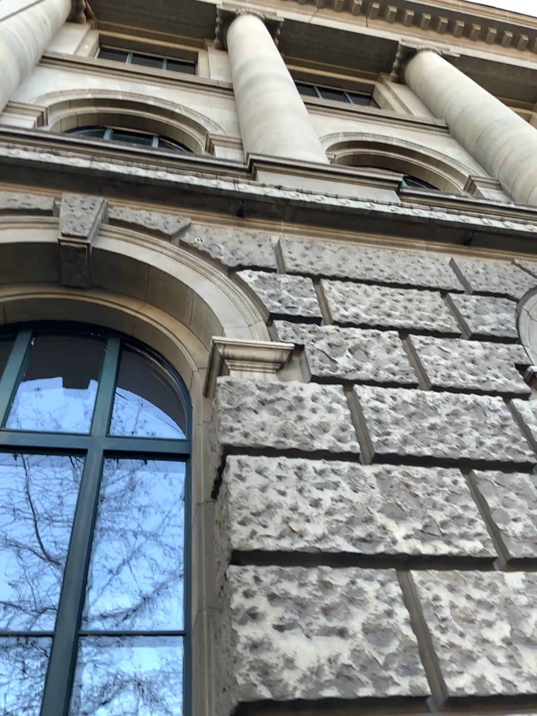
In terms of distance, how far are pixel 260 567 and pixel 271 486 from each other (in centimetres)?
36

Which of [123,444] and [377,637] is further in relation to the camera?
[123,444]

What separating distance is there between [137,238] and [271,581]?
98.3 inches

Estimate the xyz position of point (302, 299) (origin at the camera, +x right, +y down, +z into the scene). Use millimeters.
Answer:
(209, -311, 3566)

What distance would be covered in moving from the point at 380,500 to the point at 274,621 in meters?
0.72

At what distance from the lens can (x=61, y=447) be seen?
314 centimetres

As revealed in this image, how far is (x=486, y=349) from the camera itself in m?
3.49

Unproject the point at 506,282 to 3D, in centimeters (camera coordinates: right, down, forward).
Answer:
(168, -48, 419)

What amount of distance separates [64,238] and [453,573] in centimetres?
290

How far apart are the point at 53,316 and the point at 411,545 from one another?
2571 mm

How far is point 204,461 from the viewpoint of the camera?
2877mm

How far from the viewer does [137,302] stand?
3.78 metres

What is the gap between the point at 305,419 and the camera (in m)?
2.74

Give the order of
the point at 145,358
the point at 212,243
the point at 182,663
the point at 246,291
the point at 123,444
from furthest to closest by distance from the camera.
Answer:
the point at 145,358 > the point at 212,243 > the point at 246,291 > the point at 123,444 > the point at 182,663

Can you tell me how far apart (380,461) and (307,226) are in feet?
7.35

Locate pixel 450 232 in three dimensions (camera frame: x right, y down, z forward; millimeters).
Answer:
(1427, -928, 4637)

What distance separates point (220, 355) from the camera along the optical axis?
3096mm

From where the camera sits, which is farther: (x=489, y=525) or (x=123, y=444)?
(x=123, y=444)

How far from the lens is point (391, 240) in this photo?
441 centimetres

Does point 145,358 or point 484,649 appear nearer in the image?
point 484,649

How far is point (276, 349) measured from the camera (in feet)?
10.3

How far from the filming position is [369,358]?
323 centimetres

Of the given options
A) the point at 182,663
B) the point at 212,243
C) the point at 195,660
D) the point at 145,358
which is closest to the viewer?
the point at 195,660
